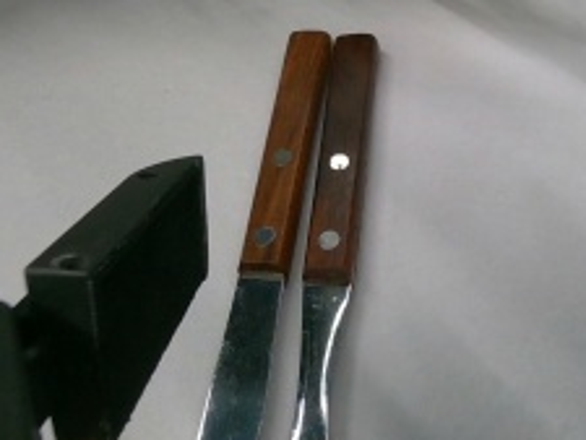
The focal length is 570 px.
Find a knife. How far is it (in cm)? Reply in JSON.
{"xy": [227, 430], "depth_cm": 12.7}
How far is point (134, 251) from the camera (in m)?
0.070
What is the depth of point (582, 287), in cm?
14.6
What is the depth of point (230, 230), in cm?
16.7
